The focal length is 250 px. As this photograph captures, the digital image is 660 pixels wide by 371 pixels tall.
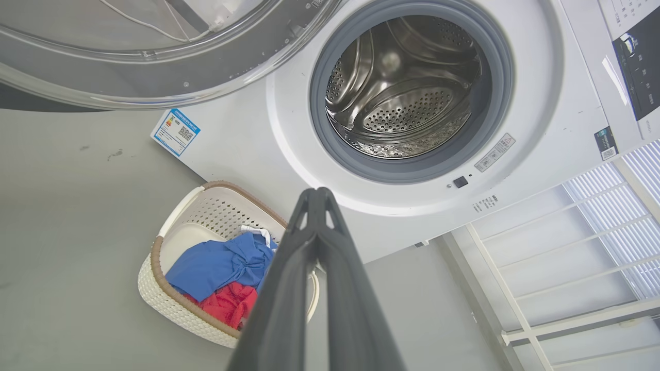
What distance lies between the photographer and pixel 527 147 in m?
0.445

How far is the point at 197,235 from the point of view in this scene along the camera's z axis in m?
0.553

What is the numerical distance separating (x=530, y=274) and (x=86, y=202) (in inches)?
76.29

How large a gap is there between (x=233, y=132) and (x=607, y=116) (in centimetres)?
67.0

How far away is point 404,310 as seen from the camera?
1.014 metres

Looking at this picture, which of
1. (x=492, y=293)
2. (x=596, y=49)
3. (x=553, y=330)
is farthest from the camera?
(x=492, y=293)

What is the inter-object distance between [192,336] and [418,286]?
1.041m

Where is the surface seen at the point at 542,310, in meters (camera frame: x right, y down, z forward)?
(1.189, 0.740, 1.334)

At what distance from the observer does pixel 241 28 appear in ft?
0.898

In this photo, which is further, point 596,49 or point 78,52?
point 596,49

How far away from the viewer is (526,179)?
1.549ft

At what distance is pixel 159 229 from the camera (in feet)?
1.665

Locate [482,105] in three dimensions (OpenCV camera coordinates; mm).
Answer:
(276, -128, 444)

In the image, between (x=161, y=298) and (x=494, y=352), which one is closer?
(x=161, y=298)

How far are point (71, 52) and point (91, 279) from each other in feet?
1.208

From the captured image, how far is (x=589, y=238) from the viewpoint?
1204 millimetres

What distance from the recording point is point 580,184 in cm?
126.6

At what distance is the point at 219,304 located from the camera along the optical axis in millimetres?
446

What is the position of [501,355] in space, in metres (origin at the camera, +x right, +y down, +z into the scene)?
(0.984, 1.009, 1.365)

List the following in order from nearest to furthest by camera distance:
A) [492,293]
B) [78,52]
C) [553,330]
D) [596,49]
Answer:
[78,52]
[596,49]
[553,330]
[492,293]

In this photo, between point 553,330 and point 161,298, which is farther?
point 553,330

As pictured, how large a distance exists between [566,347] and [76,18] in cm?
208.5

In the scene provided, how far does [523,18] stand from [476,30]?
2.52 inches
